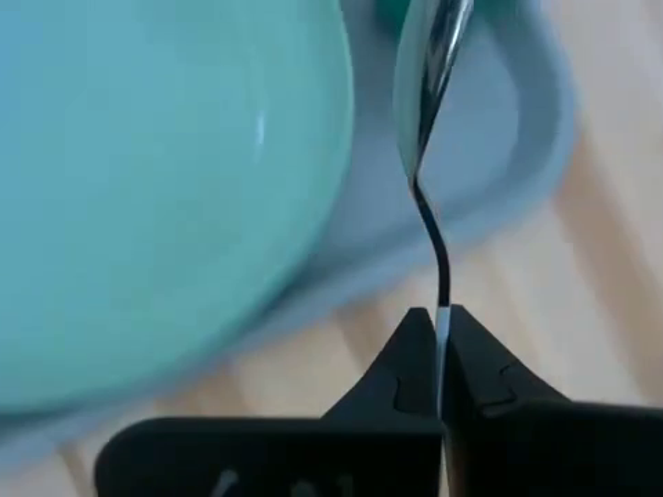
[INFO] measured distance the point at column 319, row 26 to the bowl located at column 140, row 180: 4.4 inches
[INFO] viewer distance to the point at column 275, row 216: 8.6 inches
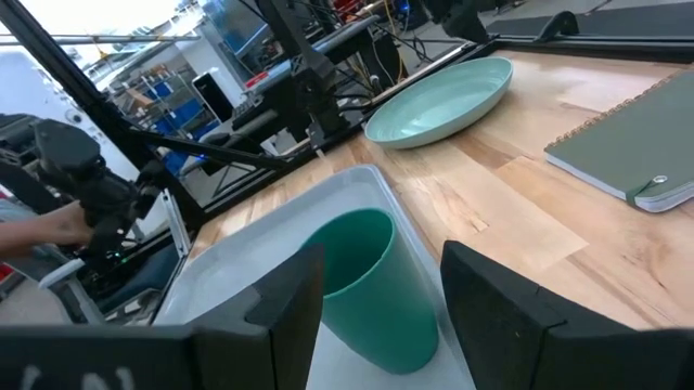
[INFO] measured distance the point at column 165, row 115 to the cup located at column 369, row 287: 198.8 inches
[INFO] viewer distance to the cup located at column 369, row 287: 8.0 inches
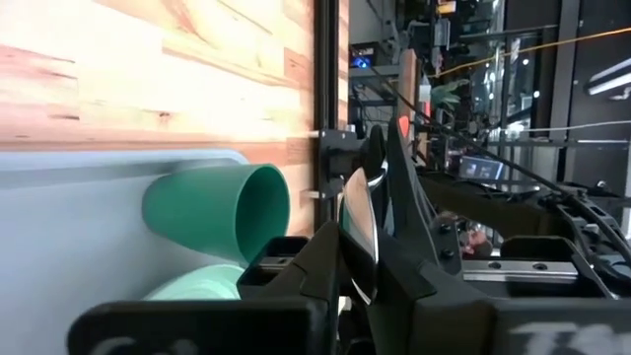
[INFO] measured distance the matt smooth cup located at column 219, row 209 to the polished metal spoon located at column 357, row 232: 6.4 inches
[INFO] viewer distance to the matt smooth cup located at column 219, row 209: 9.0 inches
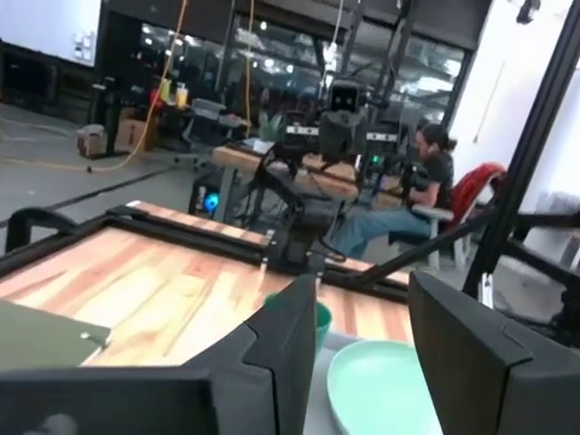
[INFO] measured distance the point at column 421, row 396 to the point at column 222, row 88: 166.5 inches
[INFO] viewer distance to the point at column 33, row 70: 180.8 inches
